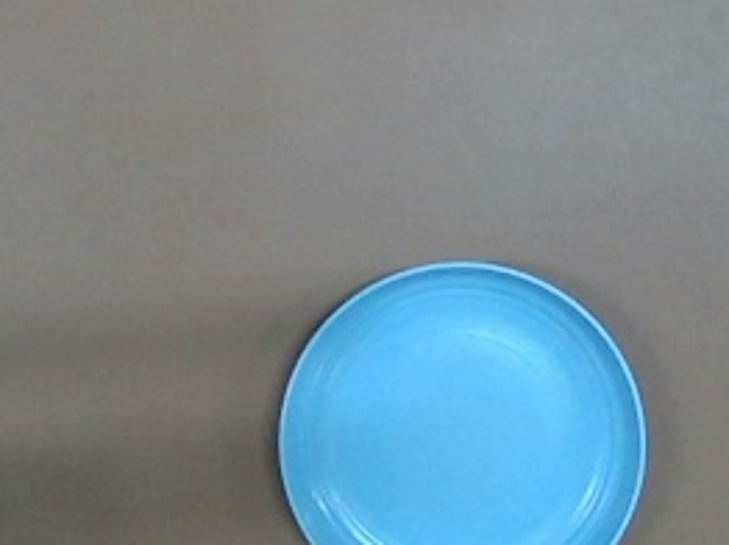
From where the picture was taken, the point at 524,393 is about twenty-four inches away.
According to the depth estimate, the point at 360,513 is twenty-four inches from the camera.
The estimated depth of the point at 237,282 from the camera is twenty-four inches.
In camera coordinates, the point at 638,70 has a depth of twenty-three inches.
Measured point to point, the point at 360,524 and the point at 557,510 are four inches apart.
